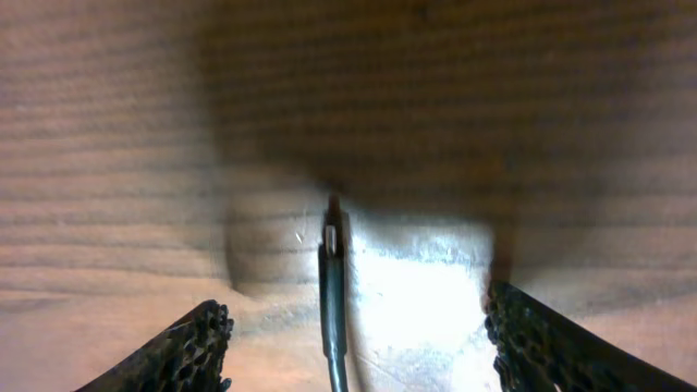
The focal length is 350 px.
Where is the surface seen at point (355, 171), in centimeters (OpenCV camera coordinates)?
(0.3, -0.5, 8.5)

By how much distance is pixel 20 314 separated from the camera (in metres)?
0.127

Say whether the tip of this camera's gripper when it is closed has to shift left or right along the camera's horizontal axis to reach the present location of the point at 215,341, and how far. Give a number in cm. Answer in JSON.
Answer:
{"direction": "left", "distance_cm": 3.4}

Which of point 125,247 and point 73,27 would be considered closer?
point 73,27

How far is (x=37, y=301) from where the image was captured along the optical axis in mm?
122

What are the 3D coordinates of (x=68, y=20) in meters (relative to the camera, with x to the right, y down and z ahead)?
(-0.061, -0.039, 0.078)

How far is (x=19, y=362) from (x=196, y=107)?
142mm

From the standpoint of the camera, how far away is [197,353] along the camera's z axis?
0.082 meters

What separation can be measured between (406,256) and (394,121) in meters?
0.036

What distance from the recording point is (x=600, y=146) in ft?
0.244

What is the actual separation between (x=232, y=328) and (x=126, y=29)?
8.9 cm

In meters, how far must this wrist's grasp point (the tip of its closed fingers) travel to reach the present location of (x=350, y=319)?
0.012

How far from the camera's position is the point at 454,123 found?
77 mm

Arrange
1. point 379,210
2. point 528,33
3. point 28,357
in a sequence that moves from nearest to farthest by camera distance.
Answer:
point 528,33 < point 379,210 < point 28,357

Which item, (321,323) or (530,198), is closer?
(530,198)

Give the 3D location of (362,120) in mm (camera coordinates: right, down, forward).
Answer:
(4, -16, 79)

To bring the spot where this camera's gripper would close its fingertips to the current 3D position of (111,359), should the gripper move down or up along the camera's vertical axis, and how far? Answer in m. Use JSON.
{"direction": "down", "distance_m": 0.028}

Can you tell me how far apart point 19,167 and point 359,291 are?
0.101m

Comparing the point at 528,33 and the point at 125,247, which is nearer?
the point at 528,33

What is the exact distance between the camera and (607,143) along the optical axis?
74 millimetres

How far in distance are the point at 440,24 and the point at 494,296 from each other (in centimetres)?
6.9

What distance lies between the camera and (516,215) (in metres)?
0.084

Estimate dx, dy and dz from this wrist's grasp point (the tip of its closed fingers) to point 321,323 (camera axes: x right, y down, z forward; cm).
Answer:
(-0.7, 0.4, 1.0)

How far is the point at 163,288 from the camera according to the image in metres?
0.111

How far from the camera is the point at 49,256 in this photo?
11.2 centimetres

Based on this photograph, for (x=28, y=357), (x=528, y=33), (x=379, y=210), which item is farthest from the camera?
(x=28, y=357)

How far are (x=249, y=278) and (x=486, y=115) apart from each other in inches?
3.04
